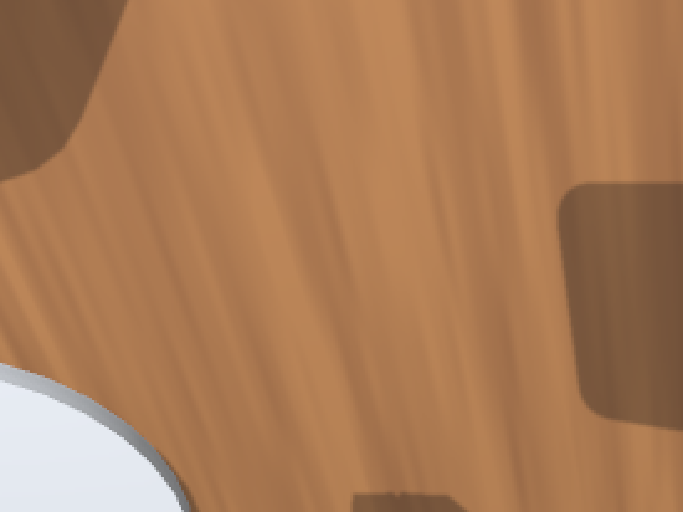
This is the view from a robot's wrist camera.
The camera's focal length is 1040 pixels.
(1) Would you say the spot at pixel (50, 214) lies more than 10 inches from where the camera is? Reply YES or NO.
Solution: NO
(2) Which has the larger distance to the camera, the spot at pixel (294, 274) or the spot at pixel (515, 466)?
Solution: The spot at pixel (515, 466)
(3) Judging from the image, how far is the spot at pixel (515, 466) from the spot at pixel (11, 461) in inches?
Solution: 3.6 inches
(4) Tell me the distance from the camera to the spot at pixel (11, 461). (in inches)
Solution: 7.1 inches
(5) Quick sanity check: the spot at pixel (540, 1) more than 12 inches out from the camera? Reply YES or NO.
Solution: NO
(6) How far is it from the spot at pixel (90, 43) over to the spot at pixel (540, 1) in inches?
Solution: 2.4 inches
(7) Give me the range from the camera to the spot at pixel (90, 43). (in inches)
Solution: 5.5 inches
